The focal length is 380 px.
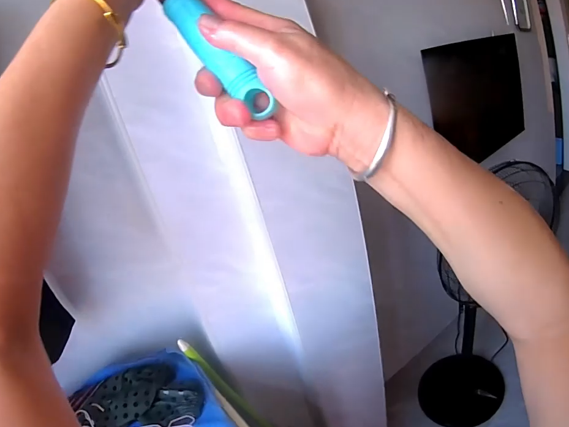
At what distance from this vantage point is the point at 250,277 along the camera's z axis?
0.888 m

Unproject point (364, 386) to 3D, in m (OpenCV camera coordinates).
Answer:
(0.263, 0.532, 1.084)

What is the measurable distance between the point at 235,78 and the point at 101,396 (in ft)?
2.681

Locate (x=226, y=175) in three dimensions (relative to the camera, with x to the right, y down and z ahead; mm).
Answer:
(-123, -82, 798)

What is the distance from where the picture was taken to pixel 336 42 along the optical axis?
1058mm

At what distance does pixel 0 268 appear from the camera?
14.6 cm

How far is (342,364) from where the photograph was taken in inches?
39.75

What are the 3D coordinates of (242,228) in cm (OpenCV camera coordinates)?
(-9.4, 3.4, 84.7)

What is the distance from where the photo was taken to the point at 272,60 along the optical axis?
20.5 cm

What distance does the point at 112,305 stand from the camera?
0.884 metres

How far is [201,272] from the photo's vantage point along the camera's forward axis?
33.18 inches

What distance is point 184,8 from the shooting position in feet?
0.733

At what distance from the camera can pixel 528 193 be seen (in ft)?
3.169
